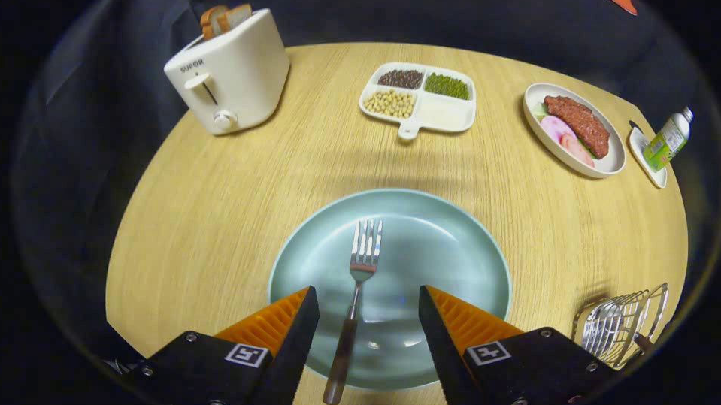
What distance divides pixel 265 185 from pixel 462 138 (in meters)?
0.26

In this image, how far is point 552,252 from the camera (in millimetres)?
202

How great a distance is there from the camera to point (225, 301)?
0.22 m

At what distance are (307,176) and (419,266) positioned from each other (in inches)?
6.61

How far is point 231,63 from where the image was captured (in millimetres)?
211

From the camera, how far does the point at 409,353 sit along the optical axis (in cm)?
17.5

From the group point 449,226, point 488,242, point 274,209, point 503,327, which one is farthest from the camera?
point 274,209

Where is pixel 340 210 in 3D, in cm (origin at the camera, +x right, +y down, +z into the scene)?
(-1.9, 0.8, 23.0)

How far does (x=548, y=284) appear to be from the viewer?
0.616ft

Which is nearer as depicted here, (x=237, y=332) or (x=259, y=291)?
(x=237, y=332)

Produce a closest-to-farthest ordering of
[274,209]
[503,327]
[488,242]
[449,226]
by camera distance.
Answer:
[503,327], [488,242], [449,226], [274,209]

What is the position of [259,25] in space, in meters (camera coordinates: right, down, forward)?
(-0.141, -0.272, 0.228)

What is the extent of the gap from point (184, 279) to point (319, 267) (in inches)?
7.16

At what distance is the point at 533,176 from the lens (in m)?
0.25

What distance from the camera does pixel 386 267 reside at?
21.6 centimetres

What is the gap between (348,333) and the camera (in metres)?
0.17

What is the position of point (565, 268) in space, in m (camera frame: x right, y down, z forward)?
(0.223, 0.087, 0.190)

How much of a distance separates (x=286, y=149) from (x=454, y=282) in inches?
10.50

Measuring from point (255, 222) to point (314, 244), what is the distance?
84 mm

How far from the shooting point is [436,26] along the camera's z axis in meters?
0.42

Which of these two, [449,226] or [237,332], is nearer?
[237,332]

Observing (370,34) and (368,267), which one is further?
(370,34)

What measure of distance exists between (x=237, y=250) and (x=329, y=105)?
26.4 centimetres
